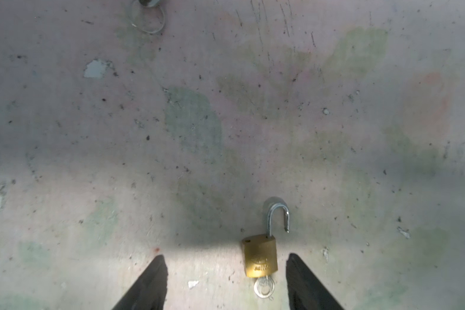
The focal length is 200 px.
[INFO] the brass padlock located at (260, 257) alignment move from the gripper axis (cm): right 2.3, then down 2.3
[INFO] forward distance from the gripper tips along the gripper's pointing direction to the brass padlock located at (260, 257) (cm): 2.0
